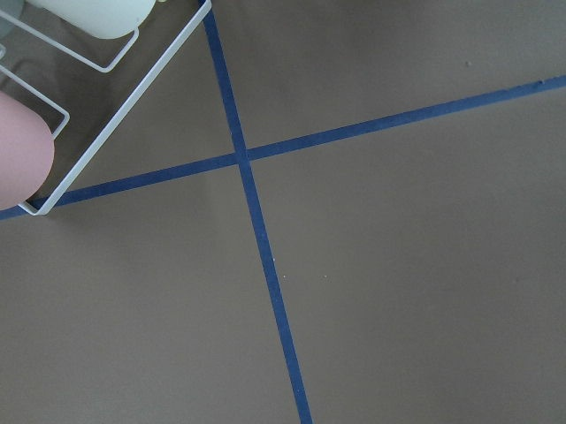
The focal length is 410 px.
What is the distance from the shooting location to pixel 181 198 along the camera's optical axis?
344mm

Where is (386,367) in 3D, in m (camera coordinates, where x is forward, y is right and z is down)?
(0.356, 0.090, 0.132)

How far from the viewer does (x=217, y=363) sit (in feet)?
1.146

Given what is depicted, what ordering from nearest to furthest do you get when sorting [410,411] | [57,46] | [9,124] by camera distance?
[9,124], [57,46], [410,411]

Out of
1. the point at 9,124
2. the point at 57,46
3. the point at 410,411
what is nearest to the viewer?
the point at 9,124

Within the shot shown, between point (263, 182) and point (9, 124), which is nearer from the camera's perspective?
point (9, 124)

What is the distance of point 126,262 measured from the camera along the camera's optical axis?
343 mm

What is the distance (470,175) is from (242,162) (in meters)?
0.196

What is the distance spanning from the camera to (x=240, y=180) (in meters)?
0.346

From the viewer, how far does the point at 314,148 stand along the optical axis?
348mm

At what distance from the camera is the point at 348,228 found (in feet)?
1.152

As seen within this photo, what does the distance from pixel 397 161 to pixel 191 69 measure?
0.189m

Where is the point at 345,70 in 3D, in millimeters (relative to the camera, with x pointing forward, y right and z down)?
(347, 52, -122)

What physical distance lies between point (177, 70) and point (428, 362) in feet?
1.078

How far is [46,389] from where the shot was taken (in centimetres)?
34.3

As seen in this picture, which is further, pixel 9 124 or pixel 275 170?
pixel 275 170

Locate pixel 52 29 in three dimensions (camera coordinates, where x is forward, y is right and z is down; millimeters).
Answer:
(334, -188, -151)

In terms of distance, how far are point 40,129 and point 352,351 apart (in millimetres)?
292

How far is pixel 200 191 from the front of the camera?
1.130 feet

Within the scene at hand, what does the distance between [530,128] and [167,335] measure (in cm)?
35.8

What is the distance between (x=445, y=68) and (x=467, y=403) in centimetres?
29.2

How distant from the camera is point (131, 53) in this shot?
1.108 ft
